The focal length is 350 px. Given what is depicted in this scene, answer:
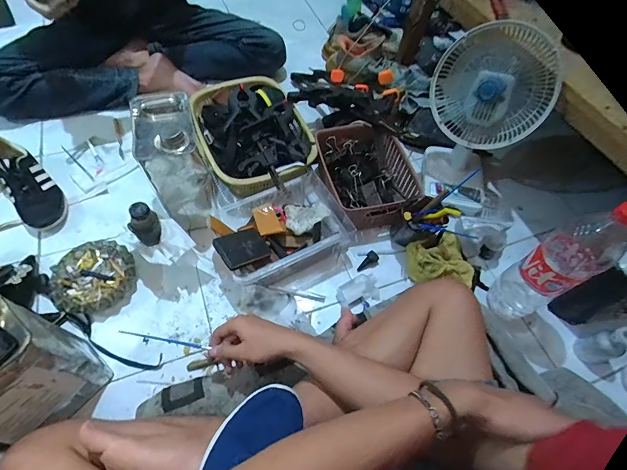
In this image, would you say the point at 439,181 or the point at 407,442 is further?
the point at 439,181

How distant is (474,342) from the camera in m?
0.565

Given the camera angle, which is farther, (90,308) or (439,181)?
(439,181)

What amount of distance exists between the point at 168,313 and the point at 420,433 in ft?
1.728

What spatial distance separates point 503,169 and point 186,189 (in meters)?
0.836

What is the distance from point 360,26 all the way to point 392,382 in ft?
3.216

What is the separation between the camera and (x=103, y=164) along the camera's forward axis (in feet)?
2.773

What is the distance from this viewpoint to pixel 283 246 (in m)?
0.738

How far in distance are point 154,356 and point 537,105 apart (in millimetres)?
872

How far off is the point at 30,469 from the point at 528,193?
1057 mm

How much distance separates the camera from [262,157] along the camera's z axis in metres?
0.762

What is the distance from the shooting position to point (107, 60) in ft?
3.189

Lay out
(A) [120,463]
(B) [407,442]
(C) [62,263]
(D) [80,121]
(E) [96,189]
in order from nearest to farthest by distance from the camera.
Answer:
(B) [407,442]
(A) [120,463]
(C) [62,263]
(E) [96,189]
(D) [80,121]

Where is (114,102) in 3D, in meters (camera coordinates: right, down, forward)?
(-0.521, -0.346, 0.916)

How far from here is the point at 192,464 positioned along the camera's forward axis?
1.430 feet

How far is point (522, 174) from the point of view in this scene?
987mm

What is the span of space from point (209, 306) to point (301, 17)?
1.083 metres

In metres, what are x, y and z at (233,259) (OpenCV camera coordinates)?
(-0.140, 0.044, 0.616)

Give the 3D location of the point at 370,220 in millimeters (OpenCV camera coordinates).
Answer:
(125, -33, 769)

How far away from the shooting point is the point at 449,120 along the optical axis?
78.6cm

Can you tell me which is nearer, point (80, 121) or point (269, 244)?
point (269, 244)

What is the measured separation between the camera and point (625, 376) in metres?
0.647

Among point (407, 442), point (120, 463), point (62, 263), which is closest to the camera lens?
point (407, 442)
